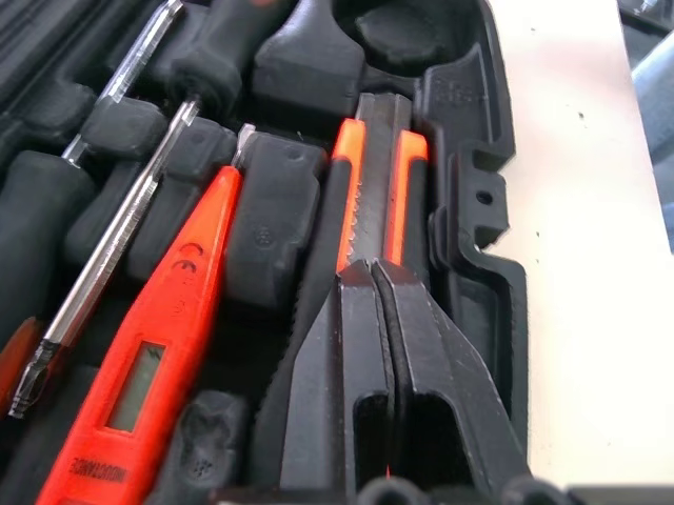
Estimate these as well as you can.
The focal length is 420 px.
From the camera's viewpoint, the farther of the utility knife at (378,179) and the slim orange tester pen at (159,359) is the utility knife.
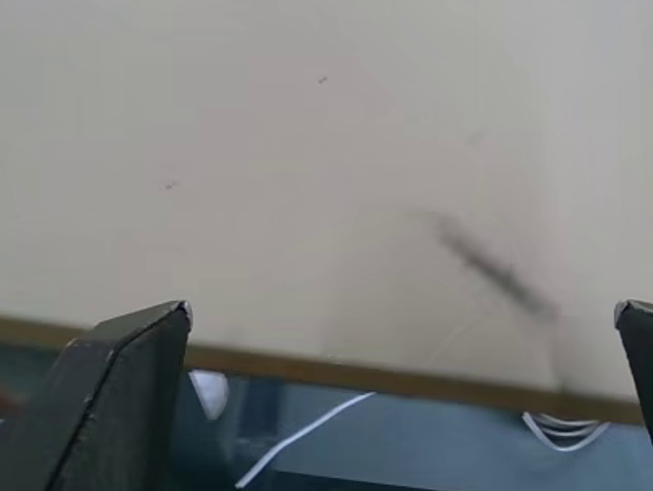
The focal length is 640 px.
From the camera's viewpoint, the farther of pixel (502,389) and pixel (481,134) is pixel (481,134).
